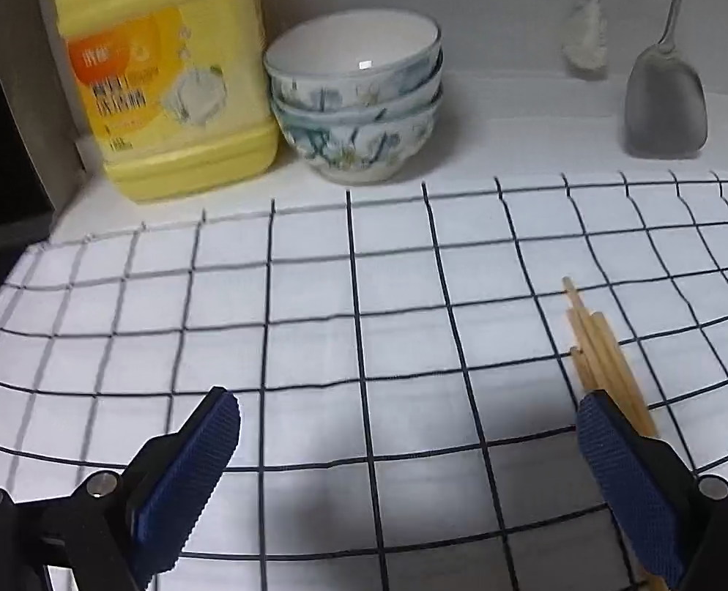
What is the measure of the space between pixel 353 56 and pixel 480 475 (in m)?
0.26

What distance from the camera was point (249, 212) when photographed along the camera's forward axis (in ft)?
0.88

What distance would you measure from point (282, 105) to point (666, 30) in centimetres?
31.5

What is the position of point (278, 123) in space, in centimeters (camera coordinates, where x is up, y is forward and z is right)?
(11.9, 29.3, -6.1)

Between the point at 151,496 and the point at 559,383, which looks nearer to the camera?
the point at 151,496

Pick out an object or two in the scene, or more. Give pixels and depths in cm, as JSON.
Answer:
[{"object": "yellow detergent jug", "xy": [168, 51], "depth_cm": 22.9}, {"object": "checked cloth", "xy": [336, 307], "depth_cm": 23.0}]

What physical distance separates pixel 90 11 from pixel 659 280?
38.5cm

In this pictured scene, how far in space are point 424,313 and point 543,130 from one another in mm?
236

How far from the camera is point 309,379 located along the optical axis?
204mm

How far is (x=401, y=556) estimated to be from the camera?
0.15 m

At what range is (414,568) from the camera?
144 millimetres

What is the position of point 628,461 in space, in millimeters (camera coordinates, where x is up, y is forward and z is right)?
(-36, 78, 55)

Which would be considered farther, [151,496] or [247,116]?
[247,116]

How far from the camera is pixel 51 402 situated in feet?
0.65

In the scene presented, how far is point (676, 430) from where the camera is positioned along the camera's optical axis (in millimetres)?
164

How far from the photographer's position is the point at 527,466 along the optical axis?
0.17 meters

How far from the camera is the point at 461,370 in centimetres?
20.2
